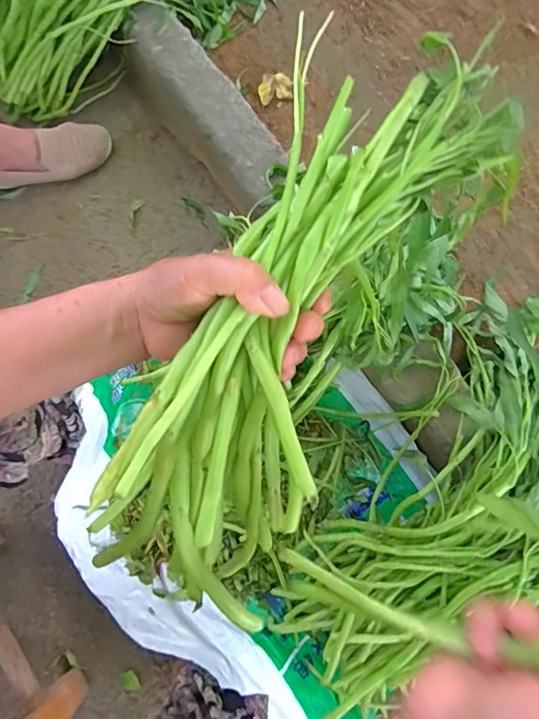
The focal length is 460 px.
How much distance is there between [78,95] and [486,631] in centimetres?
96.2

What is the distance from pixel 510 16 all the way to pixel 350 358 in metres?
0.850

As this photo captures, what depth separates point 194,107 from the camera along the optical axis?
2.288 ft

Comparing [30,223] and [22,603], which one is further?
[30,223]

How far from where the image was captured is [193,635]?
625 millimetres

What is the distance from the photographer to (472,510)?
0.531 meters

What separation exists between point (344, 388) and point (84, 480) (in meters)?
0.410

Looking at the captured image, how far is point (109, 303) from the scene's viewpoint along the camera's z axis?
0.274 meters

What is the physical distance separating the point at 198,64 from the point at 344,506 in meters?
0.736

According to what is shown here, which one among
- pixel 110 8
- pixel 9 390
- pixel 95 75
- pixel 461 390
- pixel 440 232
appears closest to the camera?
pixel 9 390

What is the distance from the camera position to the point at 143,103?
32.97 inches

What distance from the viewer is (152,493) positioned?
10.74 inches

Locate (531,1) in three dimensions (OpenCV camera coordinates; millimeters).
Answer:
(562, -768, 928)

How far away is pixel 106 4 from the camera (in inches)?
27.81

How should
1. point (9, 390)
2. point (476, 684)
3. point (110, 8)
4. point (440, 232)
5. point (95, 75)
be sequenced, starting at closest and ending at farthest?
point (476, 684) → point (9, 390) → point (440, 232) → point (110, 8) → point (95, 75)

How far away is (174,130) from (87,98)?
0.556ft

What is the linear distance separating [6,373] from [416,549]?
48.7cm

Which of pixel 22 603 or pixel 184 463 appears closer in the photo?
pixel 184 463

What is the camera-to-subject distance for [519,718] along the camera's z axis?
207 mm

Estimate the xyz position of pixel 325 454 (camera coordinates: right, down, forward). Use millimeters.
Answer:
(87, 144, 717)

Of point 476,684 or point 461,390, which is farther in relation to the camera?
point 461,390

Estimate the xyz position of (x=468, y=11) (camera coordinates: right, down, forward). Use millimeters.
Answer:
(432, -753, 939)

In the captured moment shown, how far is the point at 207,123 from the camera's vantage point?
69.6 cm
